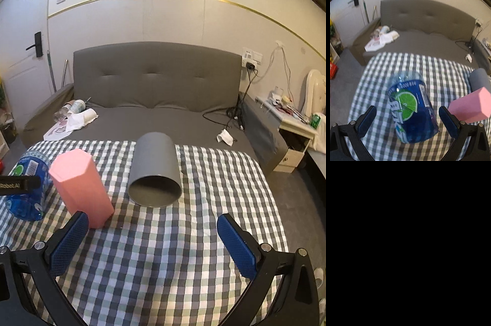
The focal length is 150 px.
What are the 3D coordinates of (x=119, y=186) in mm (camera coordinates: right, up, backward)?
(-70, -37, -239)

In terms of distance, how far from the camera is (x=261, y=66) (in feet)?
2.66

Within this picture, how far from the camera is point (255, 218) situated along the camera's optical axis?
8.14 inches

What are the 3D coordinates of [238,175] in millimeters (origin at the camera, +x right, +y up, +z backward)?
(147, -23, -276)

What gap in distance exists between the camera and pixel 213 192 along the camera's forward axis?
242 millimetres

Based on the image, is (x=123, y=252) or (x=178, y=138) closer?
(x=123, y=252)

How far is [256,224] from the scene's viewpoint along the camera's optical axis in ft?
0.65

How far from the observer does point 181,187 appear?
0.19 meters

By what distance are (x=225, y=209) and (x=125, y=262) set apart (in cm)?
16.3

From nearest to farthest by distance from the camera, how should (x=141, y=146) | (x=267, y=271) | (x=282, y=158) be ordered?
(x=267, y=271)
(x=141, y=146)
(x=282, y=158)

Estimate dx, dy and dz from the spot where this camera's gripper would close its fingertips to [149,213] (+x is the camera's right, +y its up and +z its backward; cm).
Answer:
(-1.2, -2.9, -8.2)

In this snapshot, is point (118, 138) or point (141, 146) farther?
point (118, 138)

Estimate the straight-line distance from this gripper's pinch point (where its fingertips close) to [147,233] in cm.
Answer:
7.9

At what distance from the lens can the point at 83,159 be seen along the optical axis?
14.6 centimetres

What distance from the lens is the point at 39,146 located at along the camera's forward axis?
307 mm

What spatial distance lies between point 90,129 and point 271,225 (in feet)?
2.73

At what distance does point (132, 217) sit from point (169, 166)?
88mm

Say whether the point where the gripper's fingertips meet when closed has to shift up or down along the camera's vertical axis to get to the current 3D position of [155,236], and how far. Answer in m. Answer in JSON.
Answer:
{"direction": "down", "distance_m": 0.054}

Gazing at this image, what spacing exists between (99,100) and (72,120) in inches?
11.32

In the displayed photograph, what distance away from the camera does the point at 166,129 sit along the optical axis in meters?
0.77

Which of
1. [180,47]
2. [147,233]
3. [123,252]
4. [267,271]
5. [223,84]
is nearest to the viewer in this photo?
[267,271]

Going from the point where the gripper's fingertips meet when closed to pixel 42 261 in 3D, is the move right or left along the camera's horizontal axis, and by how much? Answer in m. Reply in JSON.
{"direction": "left", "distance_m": 0.048}

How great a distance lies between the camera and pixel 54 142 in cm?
31.9

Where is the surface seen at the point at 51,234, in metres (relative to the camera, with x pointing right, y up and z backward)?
(-0.161, -0.102, -0.163)

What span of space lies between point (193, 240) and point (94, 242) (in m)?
0.13

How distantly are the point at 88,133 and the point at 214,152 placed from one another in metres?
0.64

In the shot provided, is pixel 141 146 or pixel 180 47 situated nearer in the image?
pixel 141 146
